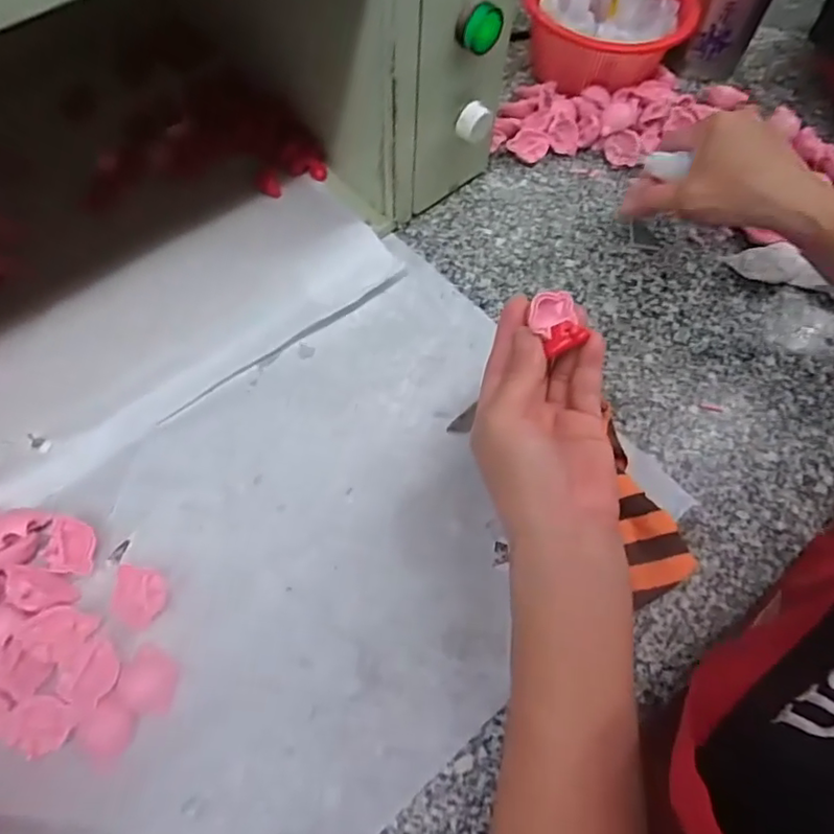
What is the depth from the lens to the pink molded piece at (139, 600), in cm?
33.9
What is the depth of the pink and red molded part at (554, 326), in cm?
32.2
